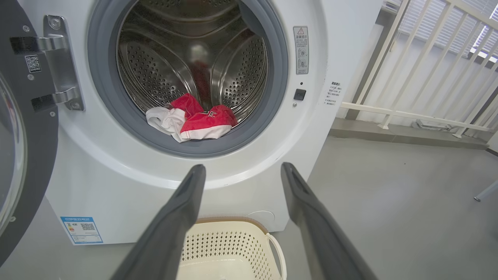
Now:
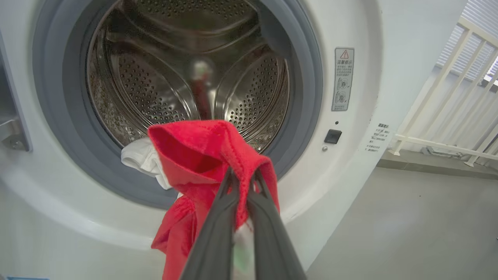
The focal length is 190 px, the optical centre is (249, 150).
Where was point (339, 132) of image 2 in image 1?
[304, 91]
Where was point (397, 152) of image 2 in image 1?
[386, 126]
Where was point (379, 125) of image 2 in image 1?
[332, 83]
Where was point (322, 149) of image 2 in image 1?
[292, 105]
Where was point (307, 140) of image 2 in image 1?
[280, 97]
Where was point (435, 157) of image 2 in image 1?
[424, 129]
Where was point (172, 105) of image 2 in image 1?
[174, 86]
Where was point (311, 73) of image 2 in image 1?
[277, 46]
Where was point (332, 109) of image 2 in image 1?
[296, 73]
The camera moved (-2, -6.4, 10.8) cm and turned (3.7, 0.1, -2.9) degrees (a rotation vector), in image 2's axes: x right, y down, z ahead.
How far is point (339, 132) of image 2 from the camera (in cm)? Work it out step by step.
Match in image 1: (304, 91)
Lens distortion: small
Without the rotation = (304, 91) rotated by (-3.7, -0.1, 2.9) degrees = (305, 107)
Disparity in x = 305 - 339 = -34 px
Pixels from centre = 305 - 249 = 56 px
Depth = (focal length * move right - pixels from centre * move ahead) / disparity = (190 * (-2) - 56 * 10.8) / (-34) = (-380 - 604.8) / (-34) = -984.8 / (-34) = 29.0 cm
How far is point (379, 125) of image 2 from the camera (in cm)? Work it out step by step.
Match in image 1: (332, 83)
Lens distortion: small
Without the rotation = (332, 83) rotated by (-3.7, -0.1, 2.9) degrees = (333, 101)
Disparity in x = 333 - 379 = -46 px
Pixels from centre = 333 - 249 = 84 px
Depth = (focal length * move right - pixels from centre * move ahead) / disparity = (190 * (-2) - 84 * 10.8) / (-46) = (-380 - 907.2) / (-46) = -1287.2 / (-46) = 28.0 cm
